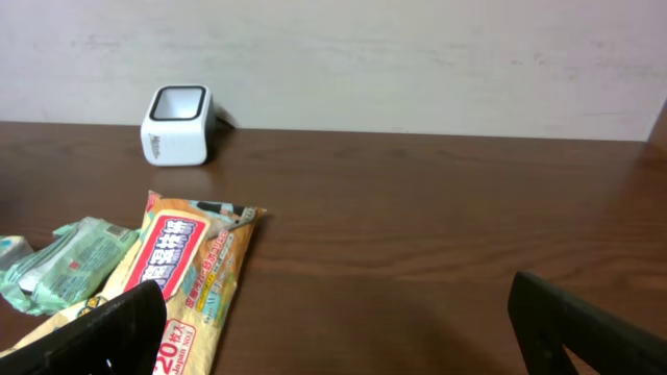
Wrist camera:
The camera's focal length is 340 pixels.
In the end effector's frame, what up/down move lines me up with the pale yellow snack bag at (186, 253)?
3.6 in down

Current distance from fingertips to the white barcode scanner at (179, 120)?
roughly 17.6 in

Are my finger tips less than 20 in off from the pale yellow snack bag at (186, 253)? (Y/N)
Y

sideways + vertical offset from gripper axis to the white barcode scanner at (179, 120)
8.4 in left and 1.6 in down

